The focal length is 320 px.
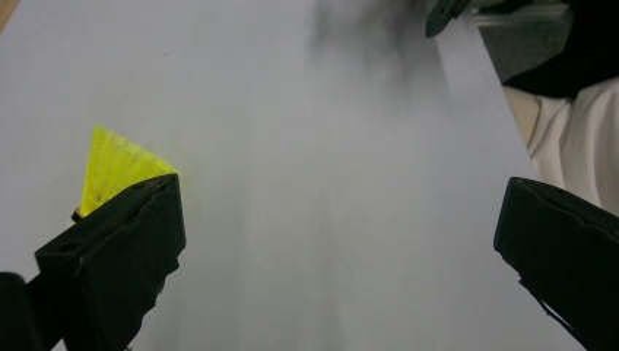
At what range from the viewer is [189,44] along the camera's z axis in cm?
32.1

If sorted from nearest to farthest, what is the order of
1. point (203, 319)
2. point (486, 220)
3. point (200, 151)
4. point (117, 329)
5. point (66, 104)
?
point (117, 329)
point (203, 319)
point (486, 220)
point (200, 151)
point (66, 104)

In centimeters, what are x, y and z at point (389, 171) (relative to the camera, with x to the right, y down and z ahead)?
(6.3, -0.3, 25.0)

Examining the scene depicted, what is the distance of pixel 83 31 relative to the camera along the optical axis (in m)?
0.335

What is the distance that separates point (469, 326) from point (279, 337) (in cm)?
12.1

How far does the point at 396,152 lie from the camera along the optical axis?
258 mm

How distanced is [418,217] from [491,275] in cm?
6.0

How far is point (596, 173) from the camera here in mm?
264

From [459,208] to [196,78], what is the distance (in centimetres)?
25.7

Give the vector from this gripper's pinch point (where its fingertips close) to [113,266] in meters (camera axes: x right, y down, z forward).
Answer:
(-0.048, 0.010, -0.052)

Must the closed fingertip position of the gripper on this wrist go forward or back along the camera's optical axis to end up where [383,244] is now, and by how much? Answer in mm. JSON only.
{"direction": "forward", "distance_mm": 111}

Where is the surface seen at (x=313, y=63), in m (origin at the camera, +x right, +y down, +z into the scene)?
(0.003, -0.108, 0.305)

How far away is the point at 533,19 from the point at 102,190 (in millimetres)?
1436

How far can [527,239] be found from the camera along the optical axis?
0.080m

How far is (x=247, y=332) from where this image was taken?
0.202 metres

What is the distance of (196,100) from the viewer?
0.947 feet

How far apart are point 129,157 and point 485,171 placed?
26.0 centimetres

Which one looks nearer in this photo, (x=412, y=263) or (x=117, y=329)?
(x=117, y=329)

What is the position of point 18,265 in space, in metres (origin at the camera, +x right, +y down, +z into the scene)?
(-0.209, 0.064, 0.225)

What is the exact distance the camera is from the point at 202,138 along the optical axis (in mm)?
270

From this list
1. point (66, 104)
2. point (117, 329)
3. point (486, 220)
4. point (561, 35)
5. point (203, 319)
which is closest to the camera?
point (117, 329)

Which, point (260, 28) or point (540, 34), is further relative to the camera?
point (540, 34)

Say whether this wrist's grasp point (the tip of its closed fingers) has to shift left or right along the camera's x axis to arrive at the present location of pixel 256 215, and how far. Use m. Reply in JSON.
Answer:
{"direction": "left", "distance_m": 0.050}

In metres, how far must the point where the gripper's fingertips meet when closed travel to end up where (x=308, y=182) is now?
0.136

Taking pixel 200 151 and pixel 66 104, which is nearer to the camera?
pixel 200 151

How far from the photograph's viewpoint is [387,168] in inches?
9.92

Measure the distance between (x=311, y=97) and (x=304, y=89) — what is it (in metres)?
0.011
